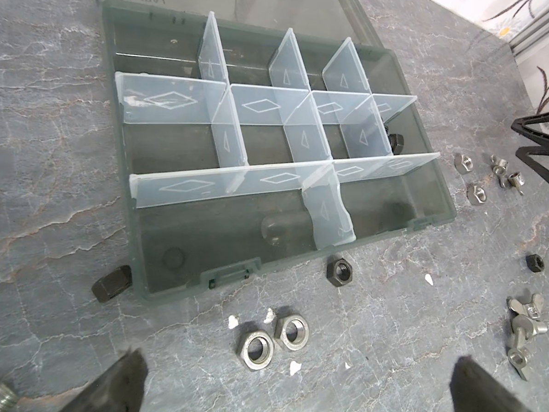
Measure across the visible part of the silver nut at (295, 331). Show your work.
Actual size ≈ 2.7 cm
Edges: (275, 337), (308, 328)
Apparent size = sqrt((308 - 275)^2 + (337 - 328)^2) = 34 px
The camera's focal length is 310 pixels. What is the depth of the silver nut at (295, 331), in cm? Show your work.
Depth = focal length * actual size / apparent size = 310 * 2.7 / 34 = 24.6 cm
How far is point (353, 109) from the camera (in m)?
0.32
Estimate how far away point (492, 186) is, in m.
0.46
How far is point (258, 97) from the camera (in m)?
0.25
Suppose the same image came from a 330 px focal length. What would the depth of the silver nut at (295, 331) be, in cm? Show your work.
Depth = focal length * actual size / apparent size = 330 * 2.7 / 34 = 26.2 cm
